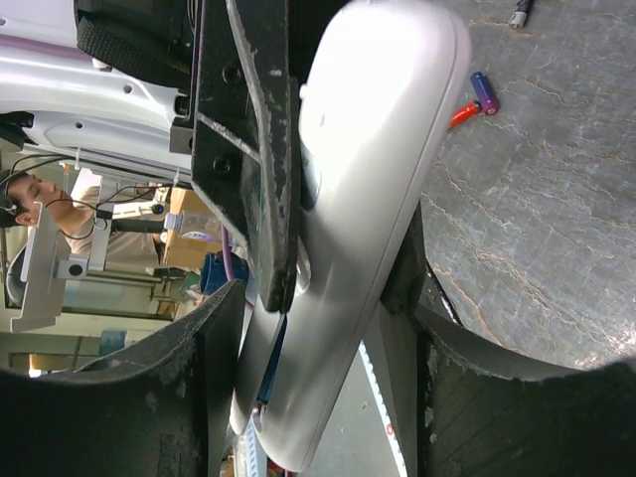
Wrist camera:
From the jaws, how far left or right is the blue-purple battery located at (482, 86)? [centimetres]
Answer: 13.9 cm to the right
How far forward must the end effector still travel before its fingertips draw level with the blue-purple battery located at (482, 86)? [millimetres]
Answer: about 211 mm
